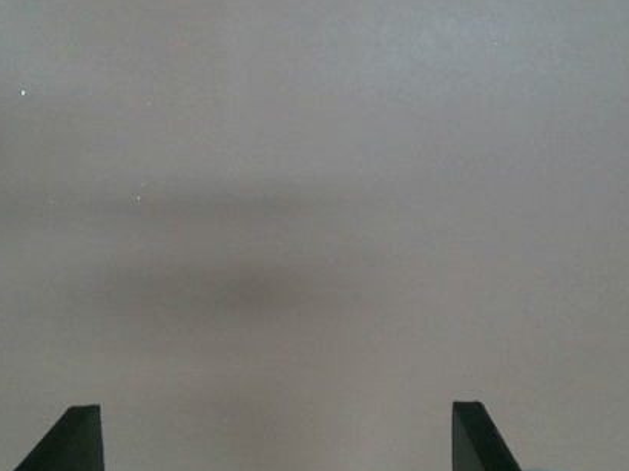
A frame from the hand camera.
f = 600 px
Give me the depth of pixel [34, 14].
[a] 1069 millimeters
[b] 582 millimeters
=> [b]
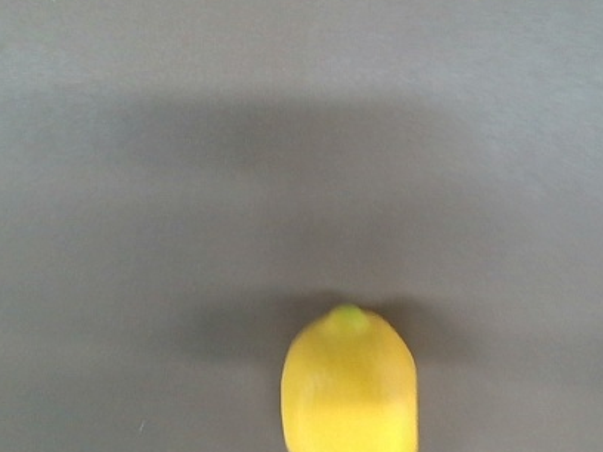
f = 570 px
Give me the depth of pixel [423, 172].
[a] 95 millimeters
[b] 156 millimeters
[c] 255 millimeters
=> [c]
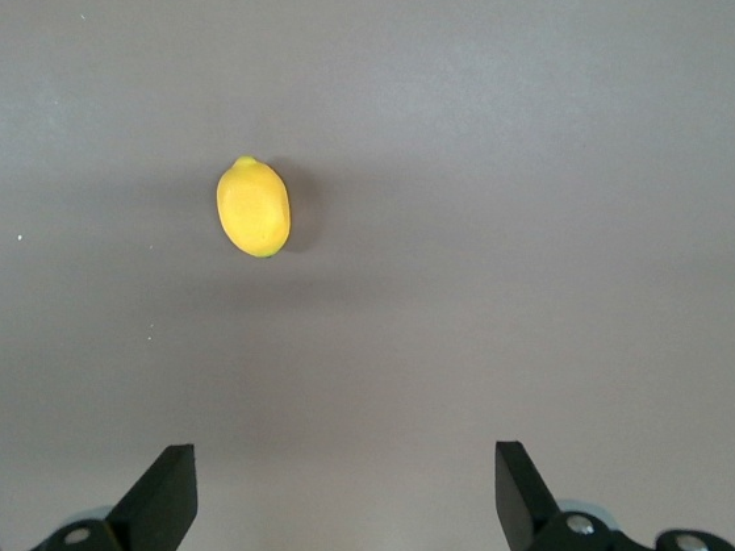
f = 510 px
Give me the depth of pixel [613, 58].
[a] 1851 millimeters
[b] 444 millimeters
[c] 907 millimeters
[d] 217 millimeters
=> [b]
